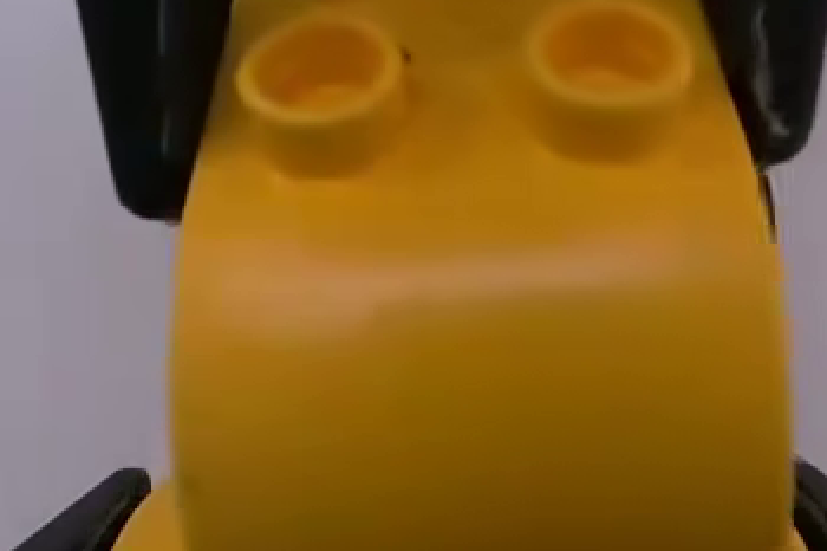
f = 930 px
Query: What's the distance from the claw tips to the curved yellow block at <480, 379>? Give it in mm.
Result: Roughly 49 mm.
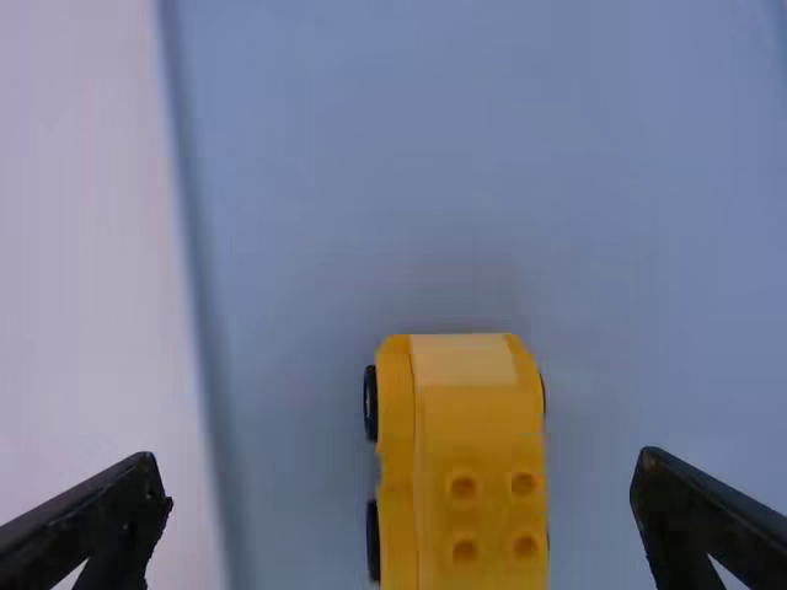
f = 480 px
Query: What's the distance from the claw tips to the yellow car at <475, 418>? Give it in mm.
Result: Roughly 41 mm.
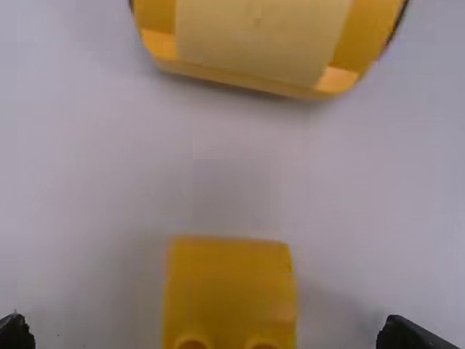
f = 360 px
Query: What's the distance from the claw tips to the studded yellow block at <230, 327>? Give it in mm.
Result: Roughly 17 mm.
